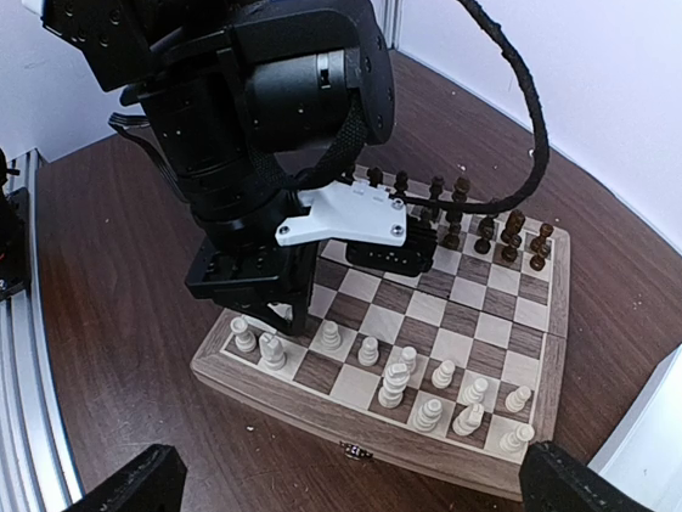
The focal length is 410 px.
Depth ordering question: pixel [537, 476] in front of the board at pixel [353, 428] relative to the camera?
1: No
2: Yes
2
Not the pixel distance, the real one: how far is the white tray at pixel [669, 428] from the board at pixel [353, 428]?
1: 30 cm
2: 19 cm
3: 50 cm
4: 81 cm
1
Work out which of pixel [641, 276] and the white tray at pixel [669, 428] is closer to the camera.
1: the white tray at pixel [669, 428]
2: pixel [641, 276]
1
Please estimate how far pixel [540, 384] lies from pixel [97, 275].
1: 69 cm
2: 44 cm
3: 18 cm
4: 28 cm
2
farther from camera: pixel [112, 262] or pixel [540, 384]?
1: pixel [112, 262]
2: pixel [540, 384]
1
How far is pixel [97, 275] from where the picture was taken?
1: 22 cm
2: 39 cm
2
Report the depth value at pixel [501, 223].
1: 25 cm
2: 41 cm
2
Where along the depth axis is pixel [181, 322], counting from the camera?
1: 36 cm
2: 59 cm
1
